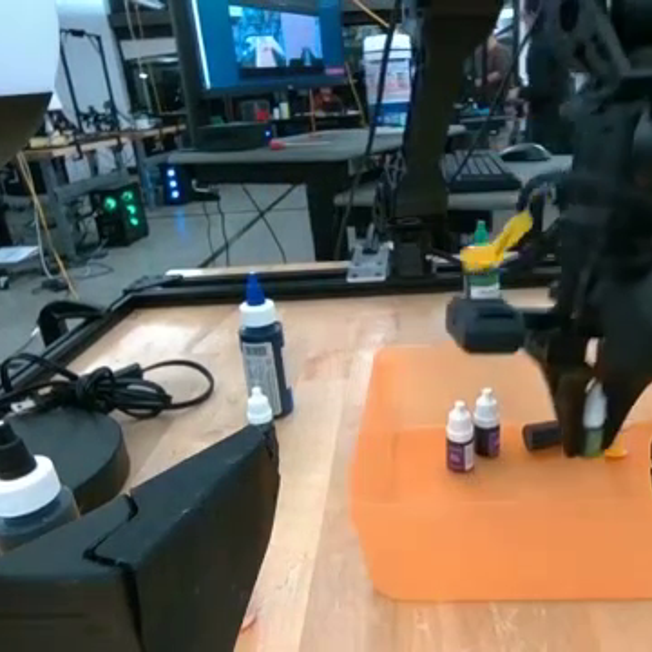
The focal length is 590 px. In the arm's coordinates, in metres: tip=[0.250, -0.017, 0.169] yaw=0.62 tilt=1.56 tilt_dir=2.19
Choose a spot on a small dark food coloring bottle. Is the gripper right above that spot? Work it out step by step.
Small dark food coloring bottle: at (484, 406)
Spot straight below the gripper: below the picture
Offset right in the picture ≈ 0.037 m
Offset up in the picture ≈ 0.269 m
Picture right, in the arm's axes = (cos(yaw), sin(yaw)) = (cos(0.62), sin(0.62)) = (0.814, 0.581)
Picture up, in the arm's axes = (-sin(yaw), cos(yaw)) = (-0.581, 0.814)
Move = offset right * picture right + offset up * picture up = 0.037 * (0.814, 0.581) + 0.269 * (-0.581, 0.814) = (-0.126, 0.240) m
Goal = tip + move = (0.250, -0.017) + (-0.126, 0.240) = (0.124, 0.223) m
Distance to move = sqrt((-0.126)^2 + 0.240^2) = 0.271 m
Lined up (within 0.02 m)? 0.271 >= 0.02, so no
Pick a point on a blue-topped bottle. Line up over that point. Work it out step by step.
Blue-topped bottle: at (263, 337)
Spot straight below the gripper: below the picture
Offset right in the picture ≈ -0.126 m
Offset up in the picture ≈ 0.325 m
Picture right, in the arm's axes = (cos(yaw), sin(yaw)) = (cos(0.62), sin(0.62)) = (0.814, 0.581)
Picture up, in the arm's axes = (-sin(yaw), cos(yaw)) = (-0.581, 0.814)
Move = offset right * picture right + offset up * picture up = -0.126 * (0.814, 0.581) + 0.325 * (-0.581, 0.814) = (-0.291, 0.191) m
Goal = tip + move = (0.250, -0.017) + (-0.291, 0.191) = (-0.041, 0.174) m
Distance to move = sqrt((-0.291)^2 + 0.191^2) = 0.348 m
Lined up already (within 0.02 m)? 0.348 >= 0.02, so no
